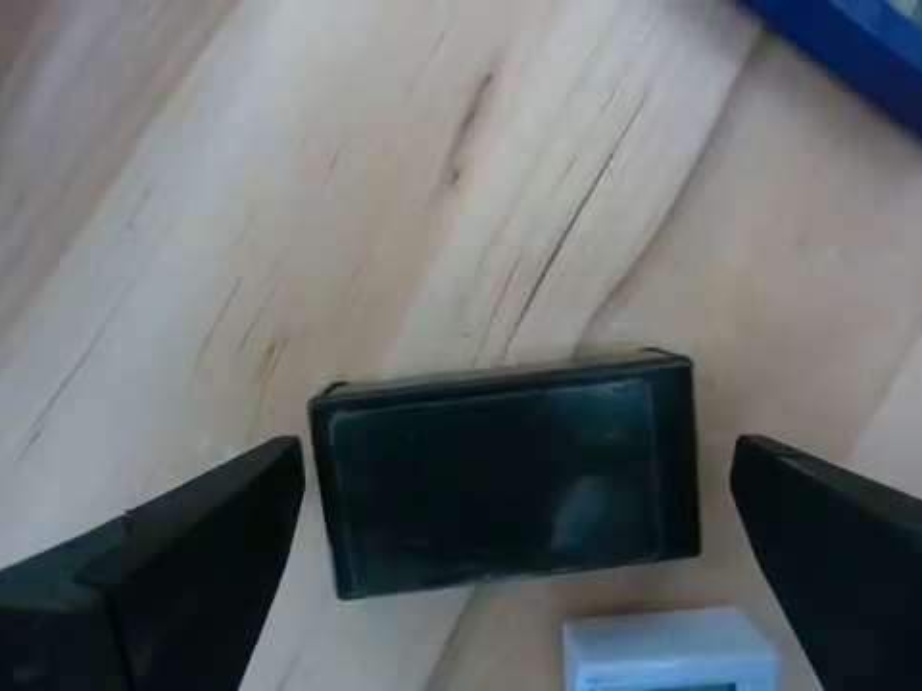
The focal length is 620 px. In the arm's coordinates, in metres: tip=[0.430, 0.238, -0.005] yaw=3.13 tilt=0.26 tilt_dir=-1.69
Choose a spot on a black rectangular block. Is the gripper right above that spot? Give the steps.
Black rectangular block: at (504, 476)
Going straight down, the gripper lands at: (522, 459)
Offset right in the image ~ -0.005 m
Offset up in the image ~ 0.001 m
Image right, in the arm's axes = (cos(yaw), sin(yaw)) = (cos(3.13), sin(3.13)) = (-1.000, 0.012)
Image up, in the arm's axes = (-sin(yaw), cos(yaw)) = (-0.012, -1.000)
Move = offset right * image right + offset up * image up = -0.005 * (-1.000, 0.012) + 0.001 * (-0.012, -1.000) = (0.005, -0.001) m
Goal = tip + move = (0.430, 0.238) + (0.005, -0.001) = (0.435, 0.237) m
Length of the move = sqrt(0.005**2 + (-0.001)**2) = 0.005 m
Lined up (within 0.02 m)? 0.005 < 0.02, so yes
